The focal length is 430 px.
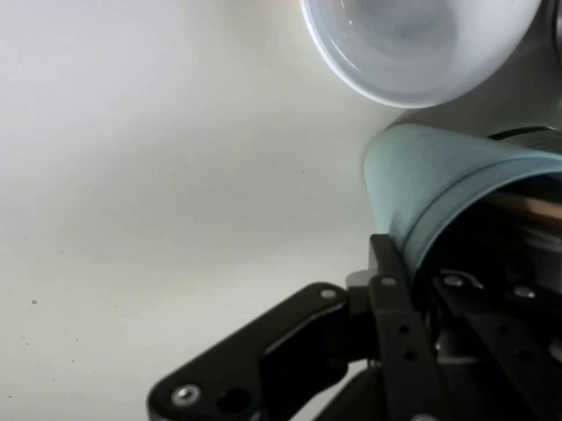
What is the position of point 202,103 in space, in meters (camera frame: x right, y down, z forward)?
(-0.042, -0.059, 0.240)

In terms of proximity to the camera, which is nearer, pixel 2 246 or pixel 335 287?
pixel 335 287

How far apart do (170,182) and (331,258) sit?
0.401 ft

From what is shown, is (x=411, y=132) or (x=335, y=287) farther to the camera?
(x=411, y=132)

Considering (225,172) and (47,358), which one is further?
(47,358)

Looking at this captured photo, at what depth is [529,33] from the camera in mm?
264

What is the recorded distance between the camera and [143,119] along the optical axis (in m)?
0.238

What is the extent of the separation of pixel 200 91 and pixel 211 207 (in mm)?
70

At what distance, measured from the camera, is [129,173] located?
0.249 metres

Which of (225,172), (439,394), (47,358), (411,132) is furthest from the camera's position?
(47,358)

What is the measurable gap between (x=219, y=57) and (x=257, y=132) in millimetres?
46

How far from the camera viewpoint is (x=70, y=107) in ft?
0.748

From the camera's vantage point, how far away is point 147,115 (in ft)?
0.779

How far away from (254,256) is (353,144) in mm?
99

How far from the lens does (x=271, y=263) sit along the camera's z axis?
0.296 meters

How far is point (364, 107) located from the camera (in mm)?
261

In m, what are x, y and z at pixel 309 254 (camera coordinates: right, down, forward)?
(0.020, 0.031, 0.299)

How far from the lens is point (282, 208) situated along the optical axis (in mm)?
279

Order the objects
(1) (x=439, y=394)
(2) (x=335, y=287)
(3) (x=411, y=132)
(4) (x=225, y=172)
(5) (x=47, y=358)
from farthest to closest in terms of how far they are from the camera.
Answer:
(5) (x=47, y=358) > (4) (x=225, y=172) > (3) (x=411, y=132) > (2) (x=335, y=287) > (1) (x=439, y=394)

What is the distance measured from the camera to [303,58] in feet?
0.791

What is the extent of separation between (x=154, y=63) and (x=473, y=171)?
16.7 cm

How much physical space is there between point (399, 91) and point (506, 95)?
0.100 m

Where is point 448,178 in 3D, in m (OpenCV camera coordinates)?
(0.060, -0.012, 0.149)
